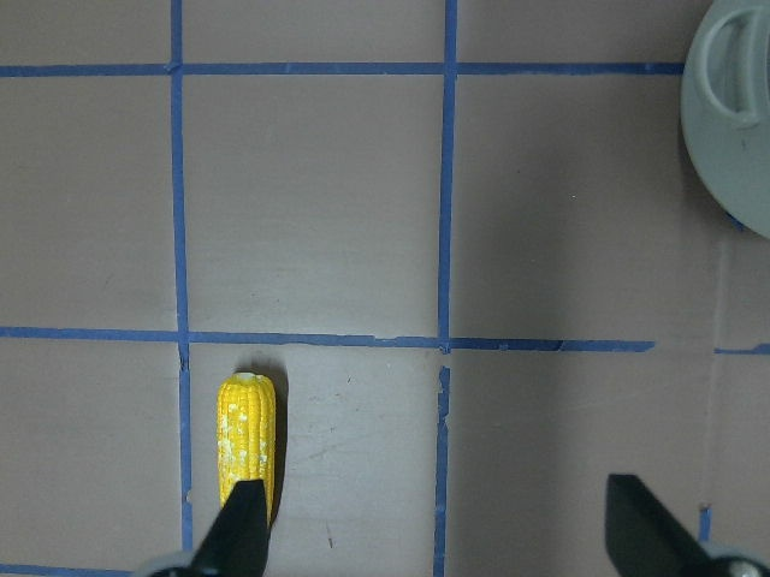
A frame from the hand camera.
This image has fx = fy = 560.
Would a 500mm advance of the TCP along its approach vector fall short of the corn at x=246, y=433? No
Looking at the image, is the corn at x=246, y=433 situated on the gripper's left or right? Looks like left.
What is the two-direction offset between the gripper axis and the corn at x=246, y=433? It's 134mm left and 97mm down in the gripper's frame.
